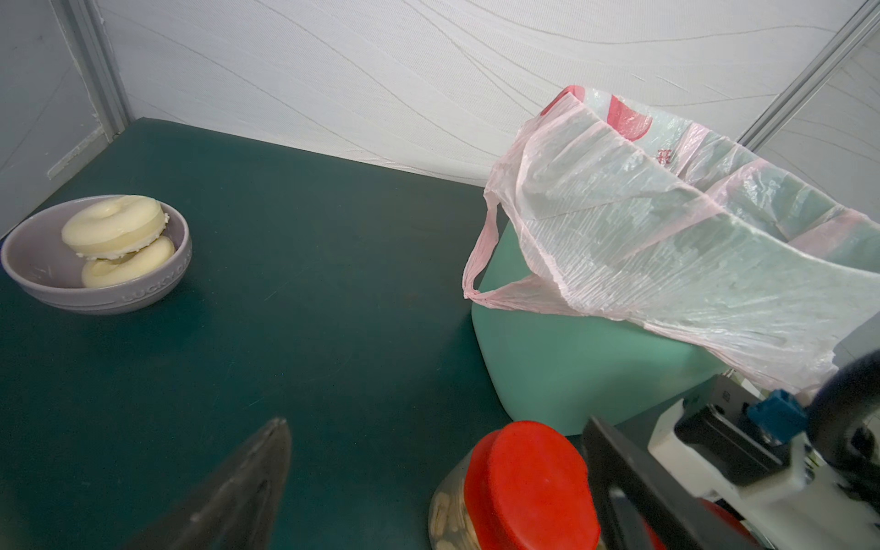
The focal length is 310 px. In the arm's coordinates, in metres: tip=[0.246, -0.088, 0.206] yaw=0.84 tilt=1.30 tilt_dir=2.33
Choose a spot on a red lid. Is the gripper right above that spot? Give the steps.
Red lid: at (527, 489)
Where the gripper would land: (358, 544)
Error right in the picture ≈ 0.069 m
Error up in the picture ≈ 0.007 m
Picture right, in the arm's axes = (cos(yaw), sin(yaw)) = (cos(0.84), sin(0.84)) = (0.667, 0.745)
Picture up, in the arm's axes = (-sin(yaw), cos(yaw)) = (-0.745, 0.667)
Move = error right · picture right + error up · picture up = 0.069 · (0.667, 0.745) + 0.007 · (-0.745, 0.667) = (0.041, 0.056) m
Target = tip + move = (0.246, -0.088) + (0.041, 0.056) = (0.287, -0.032) m
Distance to move = √(0.041² + 0.056²) = 0.069 m
Lined up (within 0.02 m)? 0.069 ≥ 0.02, so no
